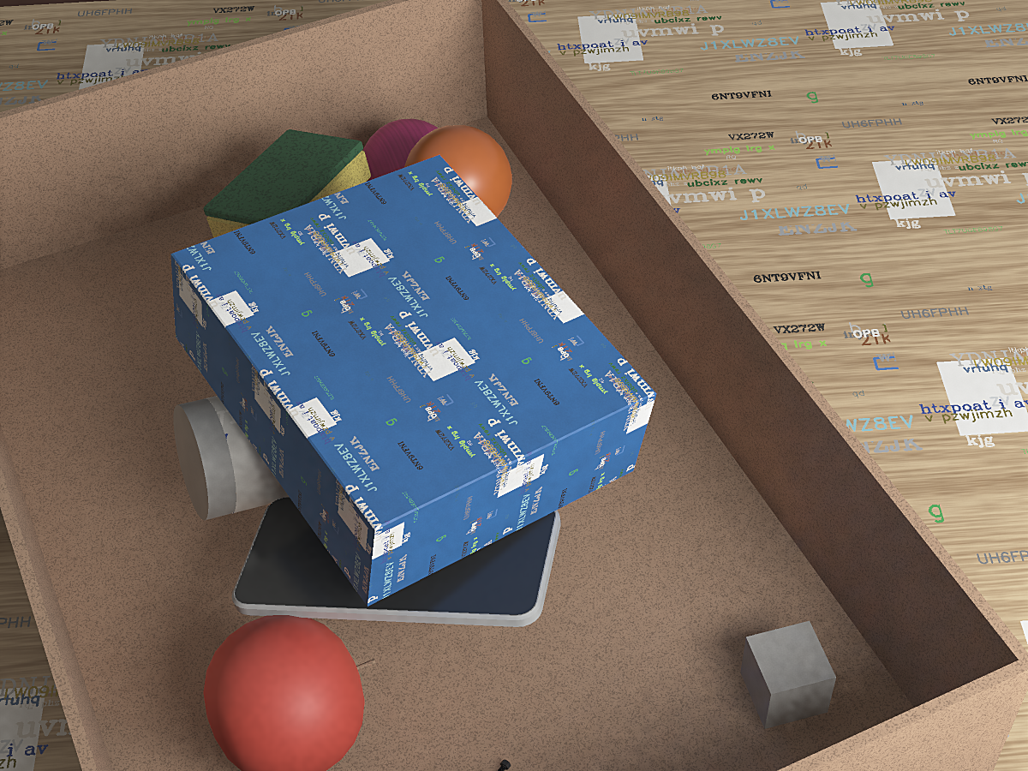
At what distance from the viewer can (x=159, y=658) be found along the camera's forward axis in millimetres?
854

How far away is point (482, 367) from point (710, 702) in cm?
21.8

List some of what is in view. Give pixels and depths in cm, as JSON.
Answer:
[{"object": "box", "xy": [407, 372], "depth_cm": 76.7}]

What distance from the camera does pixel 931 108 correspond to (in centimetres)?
114.9

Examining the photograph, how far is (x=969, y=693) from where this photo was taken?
0.695m

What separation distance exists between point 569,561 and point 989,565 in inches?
9.24

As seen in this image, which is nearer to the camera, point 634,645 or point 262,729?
point 262,729

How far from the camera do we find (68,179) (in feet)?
3.381

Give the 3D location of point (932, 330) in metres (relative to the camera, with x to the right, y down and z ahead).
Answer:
(0.266, -0.035, 1.003)

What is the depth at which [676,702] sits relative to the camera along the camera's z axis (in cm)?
82.8

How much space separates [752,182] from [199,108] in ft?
1.248

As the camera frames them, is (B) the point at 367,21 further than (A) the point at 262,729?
Yes

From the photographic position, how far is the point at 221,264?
79.8cm

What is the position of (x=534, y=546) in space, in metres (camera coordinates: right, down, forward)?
(0.010, 0.081, 0.789)

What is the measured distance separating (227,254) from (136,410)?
20.6 cm

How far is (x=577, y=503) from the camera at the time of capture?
916 millimetres

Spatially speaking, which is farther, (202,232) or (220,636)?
(202,232)

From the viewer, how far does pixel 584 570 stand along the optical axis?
2.901 ft
